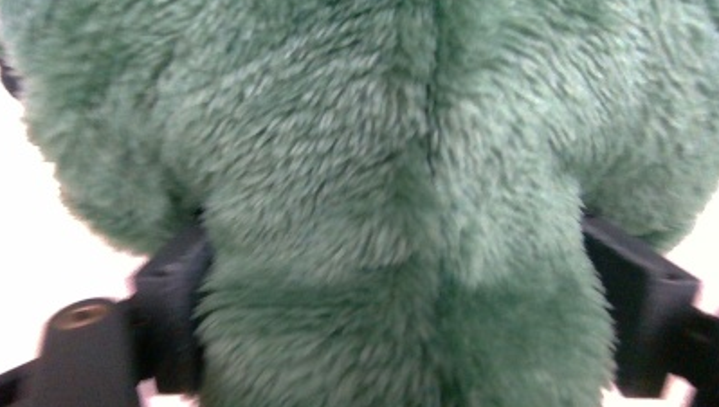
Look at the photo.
1. Depth of the point at 271,53 from the viewer?
Around 6.4cm
2. How far off is the point at 498,285 from the point at 404,398?
Around 2.5cm
3. Guess how far the point at 480,265 is from the lens.
Around 6.8cm
4. is the point at 404,398 closer than 10cm to the camera
Return a boolean.
True
5. Distance of the point at 235,58 from the lens?
Around 6.5cm
6. Work out how far the point at 498,285 is from the camera's viewpoint.
Around 6.8cm
